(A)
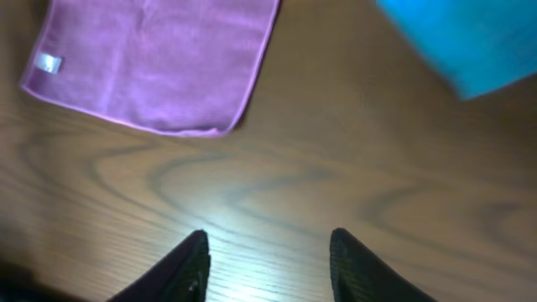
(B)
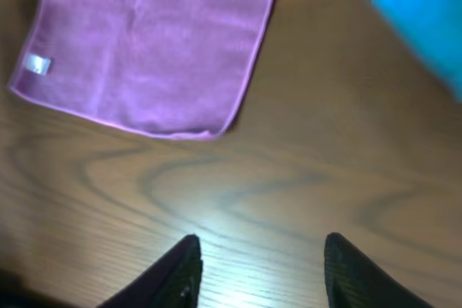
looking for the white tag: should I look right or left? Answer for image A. Left
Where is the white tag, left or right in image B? Left
